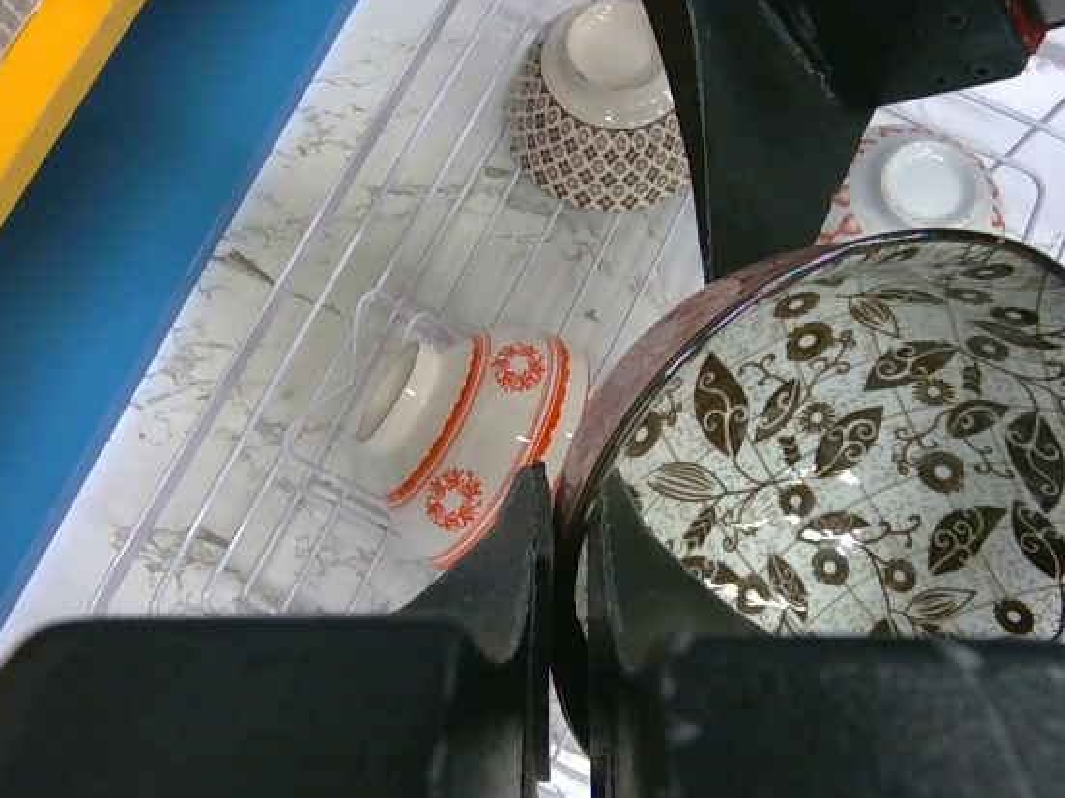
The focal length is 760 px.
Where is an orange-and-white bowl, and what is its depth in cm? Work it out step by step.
Position in the image: (470, 412)
Edge pixels: (383, 493), (566, 344)
Size in pixels = sqrt((566 - 383)**2 + (493 - 344)**2) = 236 px
True size ~ 9.4 cm
Depth = focal length * true size / size in pixels = 760 * 9.4 / 236 = 30.3 cm
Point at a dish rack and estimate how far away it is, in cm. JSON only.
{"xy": [431, 240], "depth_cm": 41.5}
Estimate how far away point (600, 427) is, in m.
0.118
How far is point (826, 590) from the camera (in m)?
0.182
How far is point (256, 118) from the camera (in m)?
0.426
